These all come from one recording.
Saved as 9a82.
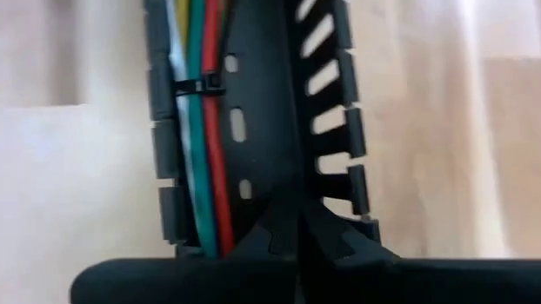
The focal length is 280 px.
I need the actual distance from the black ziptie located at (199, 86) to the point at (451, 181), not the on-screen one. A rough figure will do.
109 millimetres
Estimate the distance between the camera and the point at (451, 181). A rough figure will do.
118 millimetres
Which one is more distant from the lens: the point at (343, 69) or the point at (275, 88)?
The point at (275, 88)
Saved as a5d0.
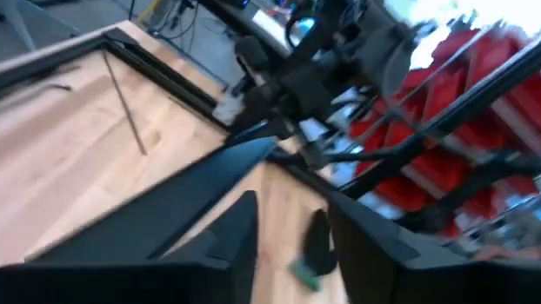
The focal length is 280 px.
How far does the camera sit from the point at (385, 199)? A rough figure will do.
1949 millimetres
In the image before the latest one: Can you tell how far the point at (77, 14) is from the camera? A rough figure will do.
89 millimetres
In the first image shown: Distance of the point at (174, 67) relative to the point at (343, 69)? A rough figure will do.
53 millimetres
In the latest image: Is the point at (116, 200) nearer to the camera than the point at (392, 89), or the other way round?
The point at (392, 89)
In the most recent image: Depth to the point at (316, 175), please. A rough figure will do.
833 millimetres
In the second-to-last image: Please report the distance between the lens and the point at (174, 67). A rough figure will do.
89 millimetres
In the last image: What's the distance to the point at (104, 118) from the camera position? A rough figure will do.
507 millimetres
